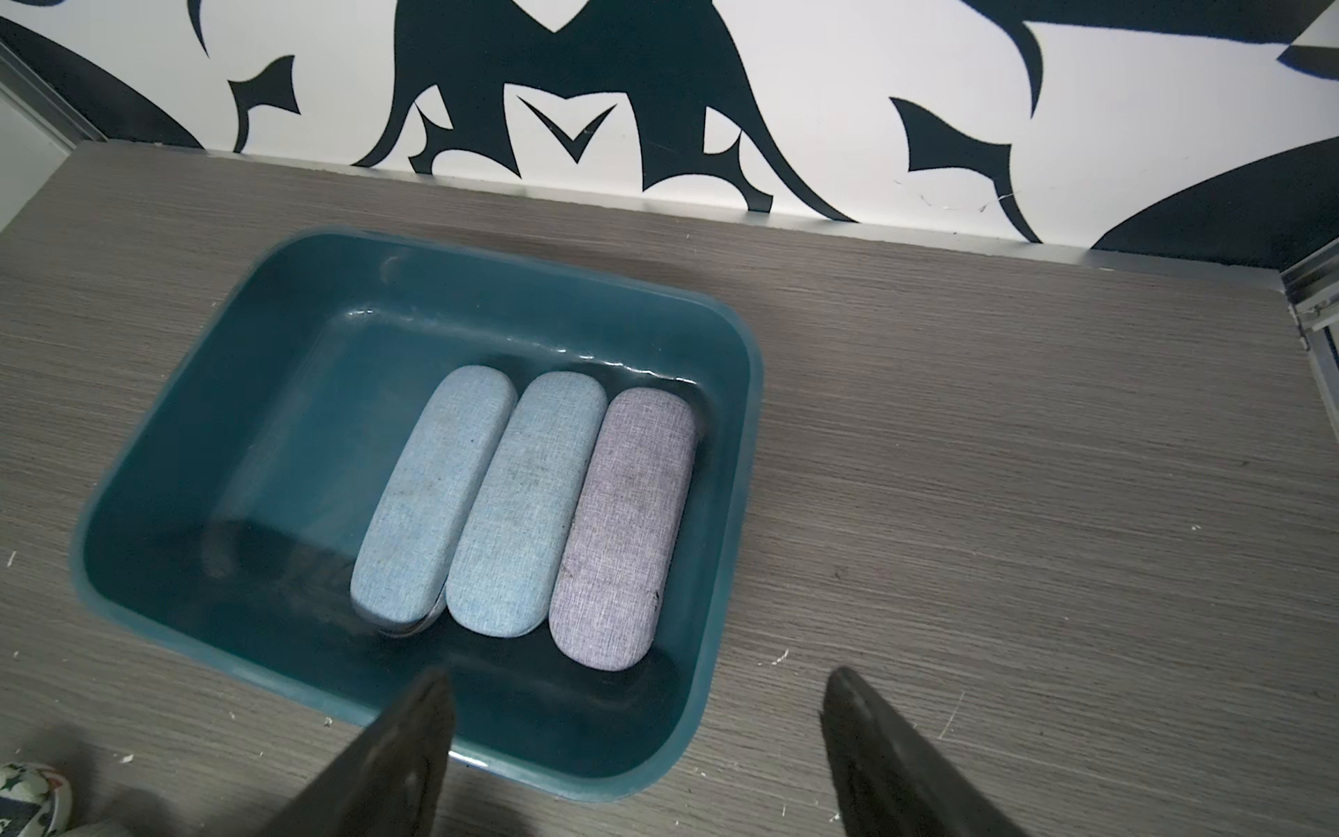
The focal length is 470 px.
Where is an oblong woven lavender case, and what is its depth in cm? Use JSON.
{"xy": [630, 507], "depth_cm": 26.4}
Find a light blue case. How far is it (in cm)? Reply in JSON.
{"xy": [513, 538], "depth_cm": 26.1}
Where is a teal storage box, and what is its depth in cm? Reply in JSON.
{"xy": [230, 510], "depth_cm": 31.1}
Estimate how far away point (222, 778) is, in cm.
27.0
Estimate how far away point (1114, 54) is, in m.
0.284
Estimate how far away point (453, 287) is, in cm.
33.2
